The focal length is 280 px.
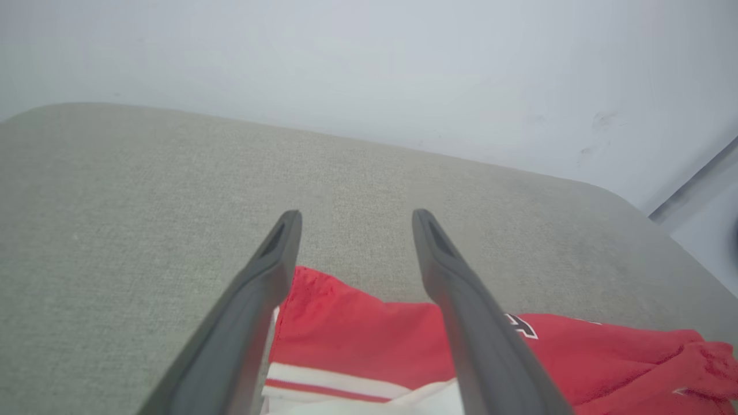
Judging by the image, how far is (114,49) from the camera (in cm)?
49.2

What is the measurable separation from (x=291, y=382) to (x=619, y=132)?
0.964 m

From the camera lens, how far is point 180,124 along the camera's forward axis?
15.03 inches

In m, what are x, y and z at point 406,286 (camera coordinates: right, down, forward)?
(0.035, 0.082, 0.254)

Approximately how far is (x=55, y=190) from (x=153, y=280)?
14.9 centimetres

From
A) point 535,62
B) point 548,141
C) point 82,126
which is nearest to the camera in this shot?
point 82,126

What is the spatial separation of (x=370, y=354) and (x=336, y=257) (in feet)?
0.304

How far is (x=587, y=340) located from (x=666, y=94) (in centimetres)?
82.0

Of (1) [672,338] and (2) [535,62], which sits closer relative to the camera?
(1) [672,338]

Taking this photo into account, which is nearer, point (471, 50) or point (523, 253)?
point (523, 253)

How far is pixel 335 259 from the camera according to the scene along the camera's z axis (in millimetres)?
258

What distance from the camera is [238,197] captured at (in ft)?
0.950

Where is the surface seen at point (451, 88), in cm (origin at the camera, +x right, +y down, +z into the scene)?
(18.2, -23.3, 61.2)

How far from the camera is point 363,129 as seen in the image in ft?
2.123

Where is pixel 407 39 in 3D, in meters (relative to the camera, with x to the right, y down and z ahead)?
(0.077, -0.301, 0.543)

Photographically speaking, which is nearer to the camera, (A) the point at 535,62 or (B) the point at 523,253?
(B) the point at 523,253

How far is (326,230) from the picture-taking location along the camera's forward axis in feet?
0.927

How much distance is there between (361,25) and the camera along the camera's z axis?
20.41 inches

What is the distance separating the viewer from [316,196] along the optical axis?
0.320 meters

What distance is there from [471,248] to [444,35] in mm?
438

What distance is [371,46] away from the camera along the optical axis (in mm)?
543

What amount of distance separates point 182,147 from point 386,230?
263mm

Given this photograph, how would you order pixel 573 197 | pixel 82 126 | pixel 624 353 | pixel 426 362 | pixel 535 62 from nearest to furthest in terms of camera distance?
pixel 426 362 < pixel 624 353 < pixel 82 126 < pixel 573 197 < pixel 535 62
